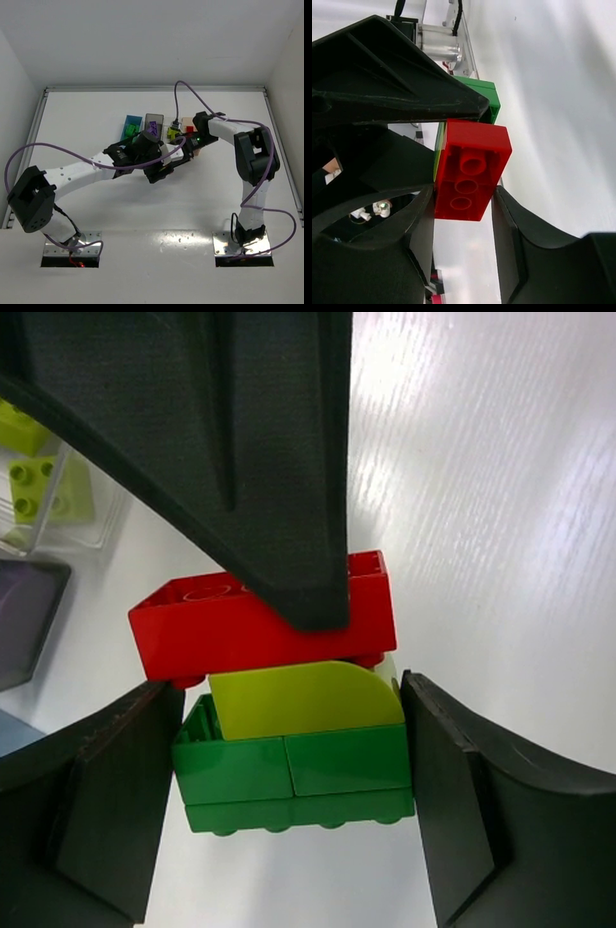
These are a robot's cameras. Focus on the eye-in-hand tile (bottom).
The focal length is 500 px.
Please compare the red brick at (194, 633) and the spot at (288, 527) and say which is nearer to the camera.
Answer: spot at (288, 527)
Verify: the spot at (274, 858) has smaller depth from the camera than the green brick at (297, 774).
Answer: No.
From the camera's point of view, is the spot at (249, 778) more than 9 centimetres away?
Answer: Yes.
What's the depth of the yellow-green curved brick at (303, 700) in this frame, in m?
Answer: 0.122
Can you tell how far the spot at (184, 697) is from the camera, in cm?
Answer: 14.8
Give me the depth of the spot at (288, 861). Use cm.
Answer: 27.5
